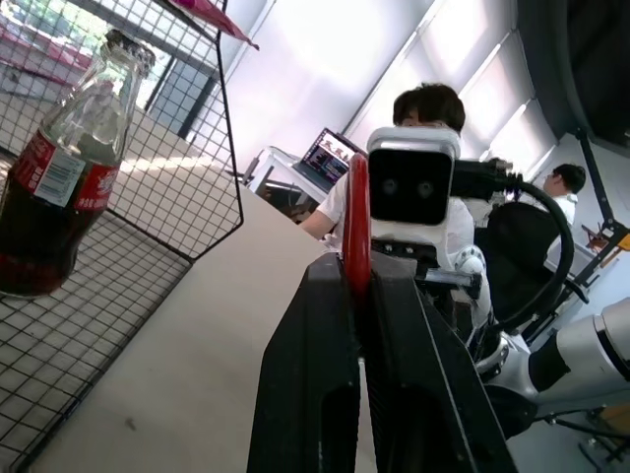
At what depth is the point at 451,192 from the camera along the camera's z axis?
202mm

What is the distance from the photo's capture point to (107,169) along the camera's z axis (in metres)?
0.25

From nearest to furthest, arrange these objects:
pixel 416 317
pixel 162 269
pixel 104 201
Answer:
pixel 416 317, pixel 104 201, pixel 162 269

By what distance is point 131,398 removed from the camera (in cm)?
24.9

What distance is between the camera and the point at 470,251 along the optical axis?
305 mm

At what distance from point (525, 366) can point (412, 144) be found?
273mm

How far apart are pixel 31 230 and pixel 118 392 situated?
12.0cm

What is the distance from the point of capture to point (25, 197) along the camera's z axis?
243 millimetres

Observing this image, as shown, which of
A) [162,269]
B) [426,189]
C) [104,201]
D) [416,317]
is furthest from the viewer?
[162,269]

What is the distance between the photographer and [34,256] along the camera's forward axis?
25.9 centimetres

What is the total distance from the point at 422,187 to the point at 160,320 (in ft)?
0.80

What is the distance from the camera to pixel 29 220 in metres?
0.25

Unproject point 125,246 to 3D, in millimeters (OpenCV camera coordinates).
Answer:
(-188, 10, 386)

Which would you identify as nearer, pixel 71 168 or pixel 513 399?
pixel 71 168

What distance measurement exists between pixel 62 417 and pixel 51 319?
0.254ft

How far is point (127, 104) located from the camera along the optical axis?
0.24m

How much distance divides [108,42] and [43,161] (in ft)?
0.27

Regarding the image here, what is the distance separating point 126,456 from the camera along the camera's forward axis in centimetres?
21.6

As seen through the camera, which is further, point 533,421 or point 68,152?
point 533,421

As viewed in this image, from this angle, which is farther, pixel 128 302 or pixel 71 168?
pixel 128 302

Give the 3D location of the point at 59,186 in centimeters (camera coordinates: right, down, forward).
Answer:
(-16.0, -3.2, 24.3)

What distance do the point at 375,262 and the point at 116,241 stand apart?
14.35 inches

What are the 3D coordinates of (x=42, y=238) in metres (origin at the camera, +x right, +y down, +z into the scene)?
(-0.180, 0.001, 0.256)
